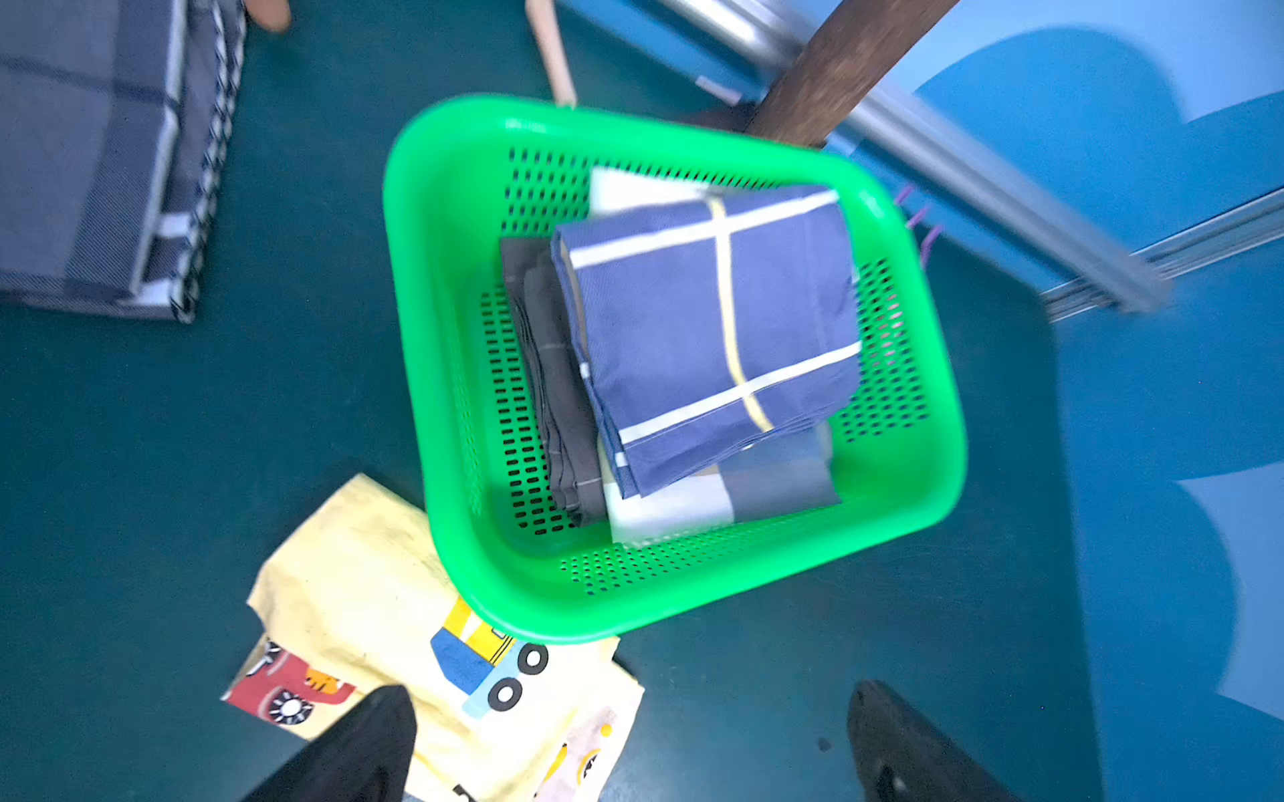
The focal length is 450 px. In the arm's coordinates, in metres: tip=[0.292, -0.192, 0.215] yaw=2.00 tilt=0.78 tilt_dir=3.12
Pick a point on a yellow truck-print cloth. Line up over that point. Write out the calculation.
Yellow truck-print cloth: at (360, 596)
Going straight down, the gripper lands at: (534, 587)
Offset right in the picture ≈ -0.076 m
Offset up in the picture ≈ -0.010 m
Picture right, in the arm's axes = (cos(yaw), sin(yaw)) = (cos(2.00), sin(2.00)) = (-0.416, 0.909)
Picture up, in the arm's axes = (-sin(yaw), cos(yaw)) = (-0.909, -0.416)
Move = offset right × picture right + offset up × picture up = -0.076 × (-0.416, 0.909) + (-0.010) × (-0.909, -0.416) = (0.041, -0.065) m
New position = tip + move = (0.292, -0.192) + (0.041, -0.065) = (0.333, -0.257) m
Distance to move = √(0.041² + (-0.065)²) = 0.077 m
Lined up to begin with (within 0.02 m)? 0.077 ≥ 0.02, so no
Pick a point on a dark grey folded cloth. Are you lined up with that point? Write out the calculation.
Dark grey folded cloth: at (550, 388)
Going straight down, the gripper lands at: (534, 587)
Offset right in the picture ≈ 0.015 m
Offset up in the picture ≈ 0.100 m
Picture right, in the arm's axes = (cos(yaw), sin(yaw)) = (cos(2.00), sin(2.00)) = (-0.416, 0.909)
Picture up, in the arm's axes = (-sin(yaw), cos(yaw)) = (-0.909, -0.416)
Move = offset right × picture right + offset up × picture up = 0.015 × (-0.416, 0.909) + 0.100 × (-0.909, -0.416) = (-0.097, -0.028) m
New position = tip + move = (0.292, -0.192) + (-0.097, -0.028) = (0.195, -0.220) m
Distance to move = √((-0.097)² + (-0.028)²) = 0.101 m
Lined up (within 0.02 m)? 0.101 ≥ 0.02, so no
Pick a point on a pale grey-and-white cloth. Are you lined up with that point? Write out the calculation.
Pale grey-and-white cloth: at (695, 502)
Going straight down, the gripper lands at: (534, 587)
Offset right in the picture ≈ 0.107 m
Offset up in the picture ≈ 0.036 m
Picture right, in the arm's axes = (cos(yaw), sin(yaw)) = (cos(2.00), sin(2.00)) = (-0.416, 0.909)
Picture up, in the arm's axes = (-sin(yaw), cos(yaw)) = (-0.909, -0.416)
Move = offset right × picture right + offset up × picture up = 0.107 × (-0.416, 0.909) + 0.036 × (-0.909, -0.416) = (-0.077, 0.082) m
New position = tip + move = (0.292, -0.192) + (-0.077, 0.082) = (0.215, -0.110) m
Distance to move = √((-0.077)² + 0.082²) = 0.112 m
Lined up (within 0.02 m)? 0.112 ≥ 0.02, so no
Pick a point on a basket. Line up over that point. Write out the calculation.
Basket: at (425, 347)
Going straight down, the gripper lands at: (534, 587)
Offset right in the picture ≈ -0.052 m
Offset up in the picture ≈ 0.094 m
Picture right, in the arm's axes = (cos(yaw), sin(yaw)) = (cos(2.00), sin(2.00)) = (-0.416, 0.909)
Picture up, in the arm's axes = (-sin(yaw), cos(yaw)) = (-0.909, -0.416)
Move = offset right × picture right + offset up × picture up = -0.052 × (-0.416, 0.909) + 0.094 × (-0.909, -0.416) = (-0.064, -0.086) m
New position = tip + move = (0.292, -0.192) + (-0.064, -0.086) = (0.228, -0.278) m
Distance to move = √((-0.064)² + (-0.086)²) = 0.107 m
Lined up to begin with (within 0.02 m)? 0.107 ≥ 0.02, so no
